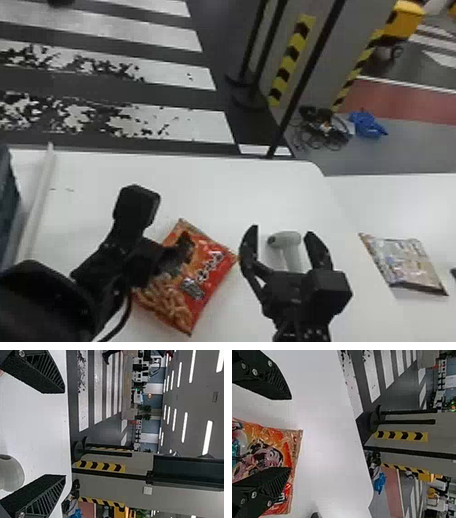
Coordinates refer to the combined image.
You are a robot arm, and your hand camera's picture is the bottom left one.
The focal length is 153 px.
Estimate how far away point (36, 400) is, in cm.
42.9
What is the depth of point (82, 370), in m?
2.408
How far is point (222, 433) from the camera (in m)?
3.193
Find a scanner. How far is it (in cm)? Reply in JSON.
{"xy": [9, 472], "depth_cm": 28.0}
